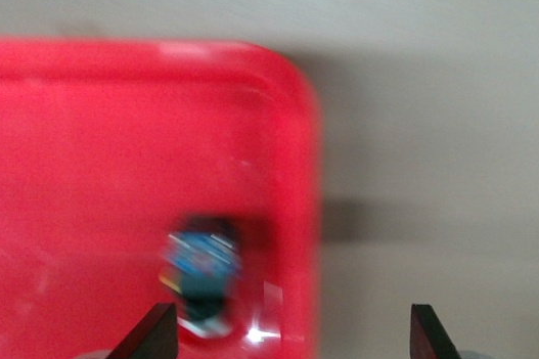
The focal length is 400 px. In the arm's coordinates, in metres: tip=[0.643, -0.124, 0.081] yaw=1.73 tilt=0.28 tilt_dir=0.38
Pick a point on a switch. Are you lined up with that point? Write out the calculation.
Switch: at (201, 271)
Where the gripper would land: (294, 232)
Error right in the picture ≈ -0.054 m
Error up in the picture ≈ -0.021 m
Picture right, in the arm's axes = (cos(yaw), sin(yaw)) = (cos(1.73), sin(1.73)) = (-0.159, 0.987)
Picture up, in the arm's axes = (-sin(yaw), cos(yaw)) = (-0.987, -0.159)
Move = error right × picture right + error up × picture up = -0.054 × (-0.159, 0.987) + (-0.021) × (-0.987, -0.159) = (0.029, -0.050) m
Target = tip + move = (0.643, -0.124) + (0.029, -0.050) = (0.672, -0.174) m
Distance to move = √(0.029² + (-0.050)²) = 0.058 m
Lined up (within 0.02 m)? 0.058 ≥ 0.02, so no
